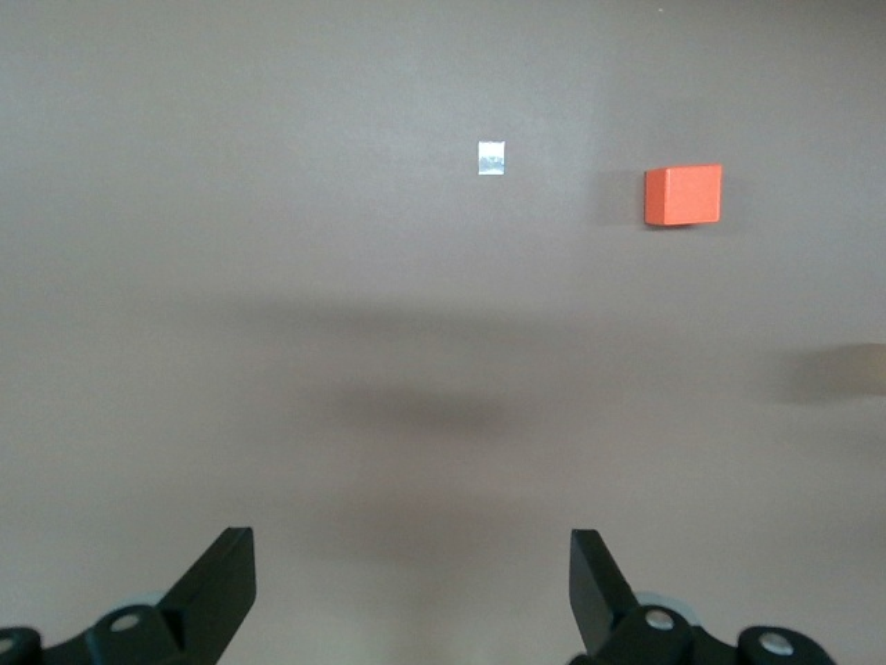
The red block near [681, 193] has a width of 6 cm.
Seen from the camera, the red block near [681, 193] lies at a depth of 46 cm.
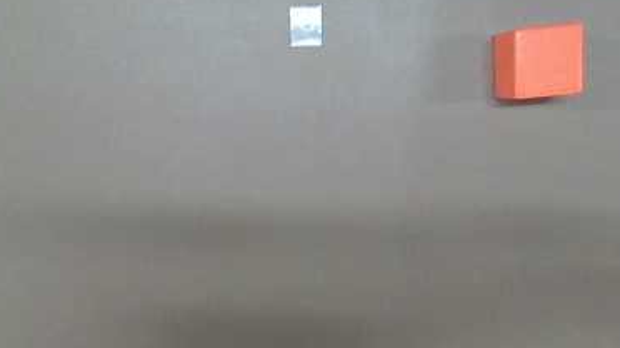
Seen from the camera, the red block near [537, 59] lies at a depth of 46 cm.
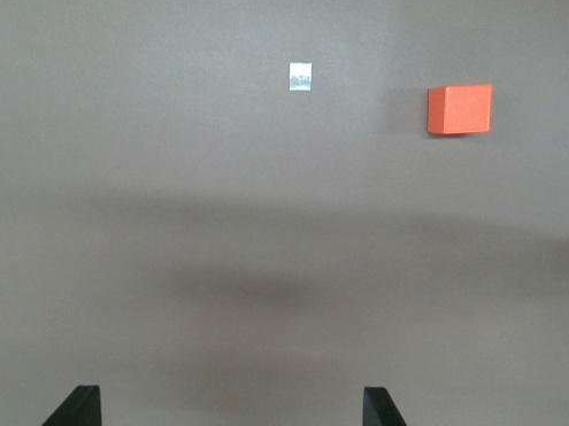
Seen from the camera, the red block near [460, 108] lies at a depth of 46 cm.
